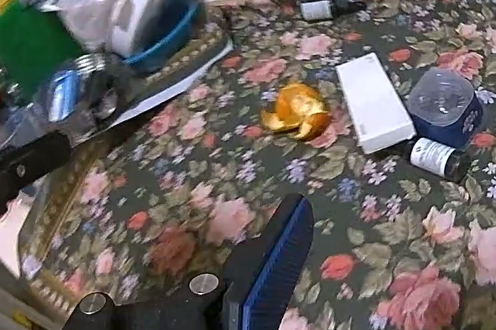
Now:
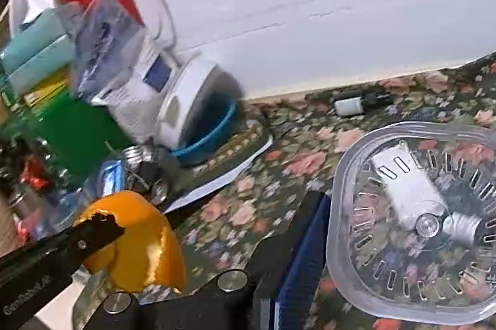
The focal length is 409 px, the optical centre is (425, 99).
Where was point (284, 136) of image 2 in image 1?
[244, 41]
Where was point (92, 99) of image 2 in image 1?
[43, 6]
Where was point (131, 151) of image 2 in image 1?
[83, 60]
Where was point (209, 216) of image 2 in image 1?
[158, 130]
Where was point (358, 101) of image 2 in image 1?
[327, 4]
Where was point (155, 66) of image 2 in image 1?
out of view
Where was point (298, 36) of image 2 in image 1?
out of view
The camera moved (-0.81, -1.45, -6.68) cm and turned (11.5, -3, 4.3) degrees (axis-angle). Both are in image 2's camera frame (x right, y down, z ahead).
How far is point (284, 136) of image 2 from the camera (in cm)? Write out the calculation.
Match in image 1: (244, 41)
Lens distortion: too large to triangulate
Depth ≈ 67.2 cm
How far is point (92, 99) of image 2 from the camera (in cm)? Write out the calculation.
Match in image 1: (43, 6)
Lens distortion: too large to triangulate
Depth ≈ 51.5 cm
